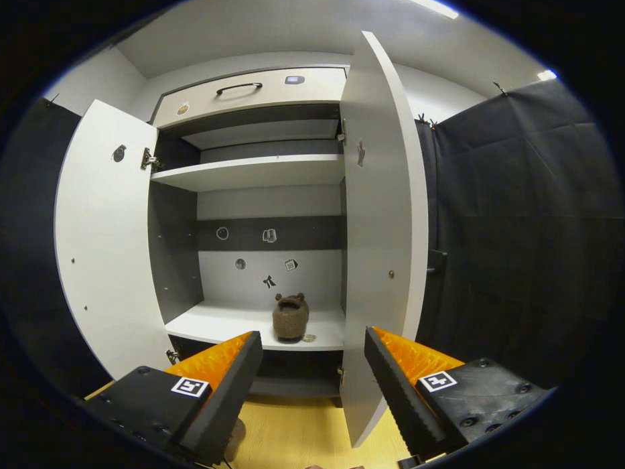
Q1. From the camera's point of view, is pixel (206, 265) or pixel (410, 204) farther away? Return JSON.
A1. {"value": "pixel (206, 265)"}

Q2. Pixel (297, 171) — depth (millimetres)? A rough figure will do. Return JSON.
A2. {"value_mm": 491}

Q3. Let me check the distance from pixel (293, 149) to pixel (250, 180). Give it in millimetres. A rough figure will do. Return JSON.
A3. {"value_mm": 209}

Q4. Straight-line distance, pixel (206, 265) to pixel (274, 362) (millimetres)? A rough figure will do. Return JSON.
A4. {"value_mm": 442}

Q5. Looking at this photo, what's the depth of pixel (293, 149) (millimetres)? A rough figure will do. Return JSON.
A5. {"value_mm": 662}

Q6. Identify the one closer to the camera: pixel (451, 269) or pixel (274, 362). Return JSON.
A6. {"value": "pixel (274, 362)"}

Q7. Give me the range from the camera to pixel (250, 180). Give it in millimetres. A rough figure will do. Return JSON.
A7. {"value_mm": 562}

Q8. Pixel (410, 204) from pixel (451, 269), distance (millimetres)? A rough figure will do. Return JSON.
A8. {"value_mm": 1057}

